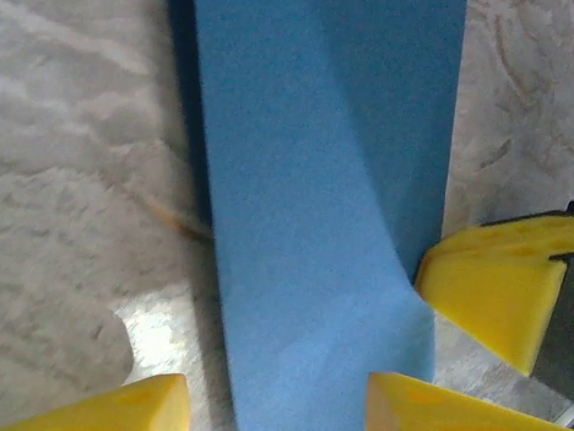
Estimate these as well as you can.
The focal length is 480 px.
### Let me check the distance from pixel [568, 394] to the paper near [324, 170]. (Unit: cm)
9.9cm

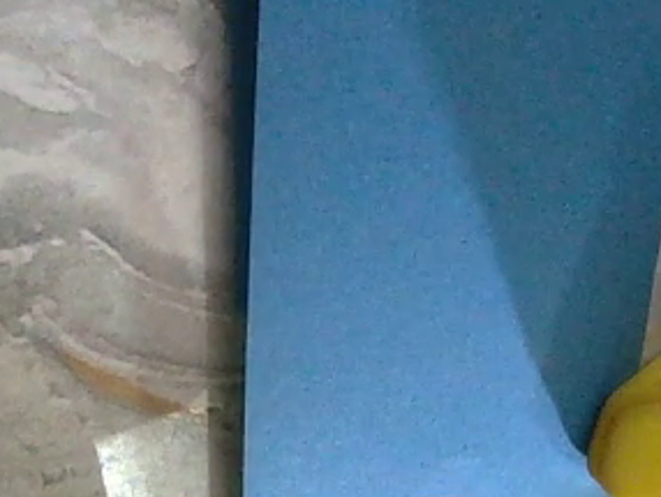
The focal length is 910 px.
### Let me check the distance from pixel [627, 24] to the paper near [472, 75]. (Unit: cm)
3.6cm

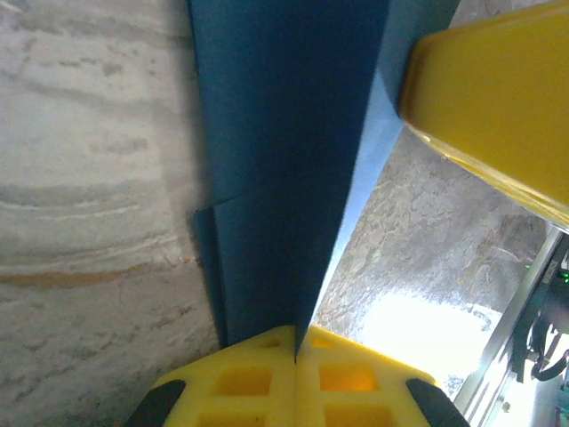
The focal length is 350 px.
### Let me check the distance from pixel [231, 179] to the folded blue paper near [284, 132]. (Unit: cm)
1.5cm

